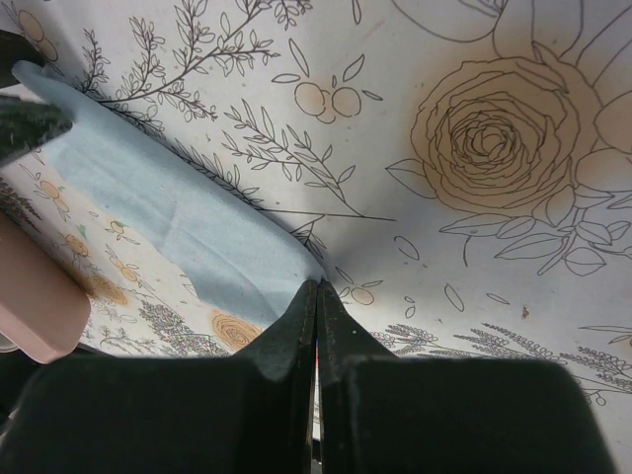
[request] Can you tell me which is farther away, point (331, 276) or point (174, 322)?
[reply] point (174, 322)
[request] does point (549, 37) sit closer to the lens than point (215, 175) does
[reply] Yes.
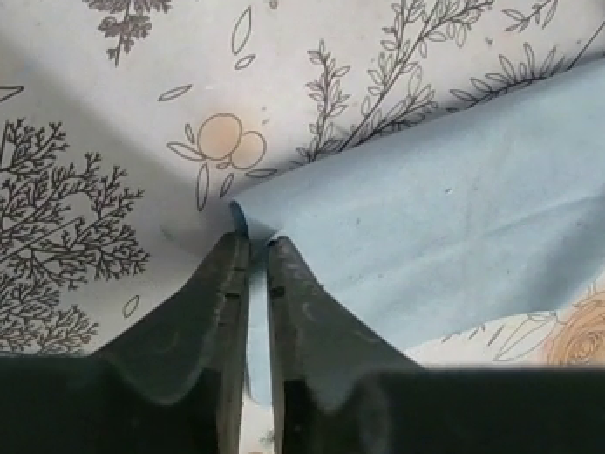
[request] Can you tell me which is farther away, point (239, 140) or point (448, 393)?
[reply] point (239, 140)
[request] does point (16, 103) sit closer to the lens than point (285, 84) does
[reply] Yes.
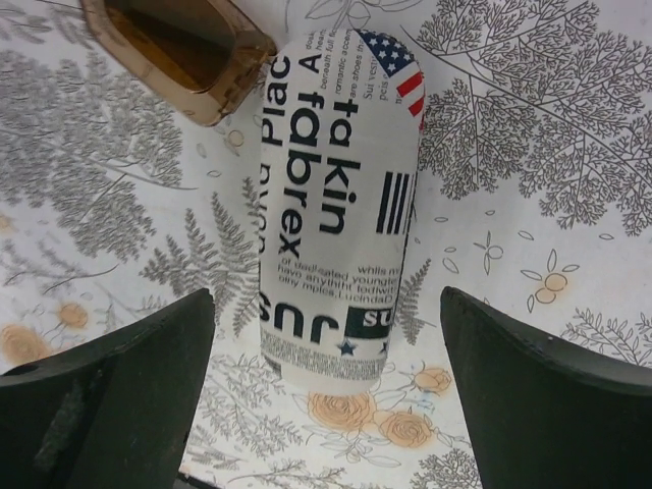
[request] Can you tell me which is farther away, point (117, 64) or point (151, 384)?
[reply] point (117, 64)
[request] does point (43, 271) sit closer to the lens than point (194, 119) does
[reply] No.
